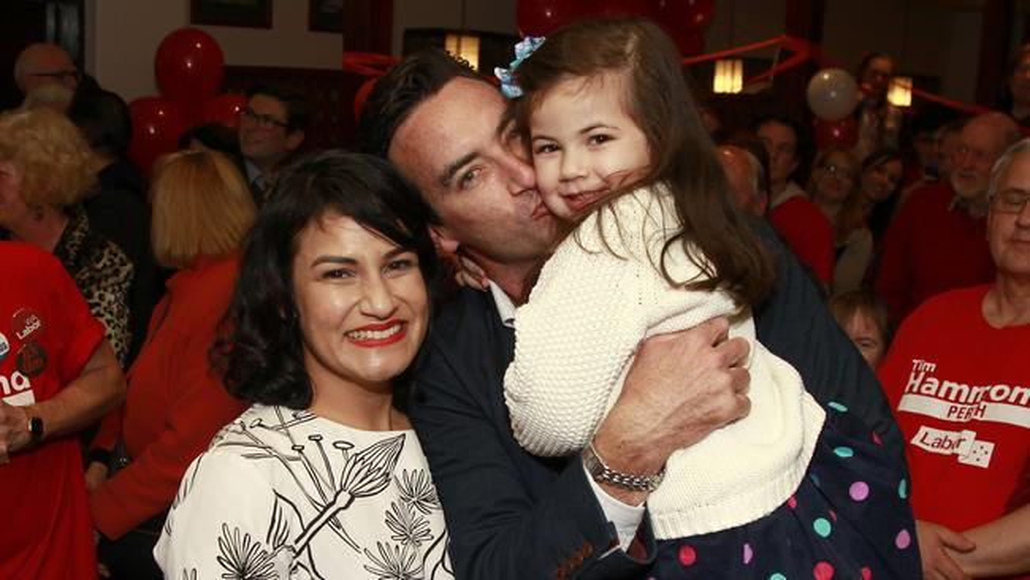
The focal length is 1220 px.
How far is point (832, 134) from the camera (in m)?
9.45
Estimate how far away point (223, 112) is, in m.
7.11
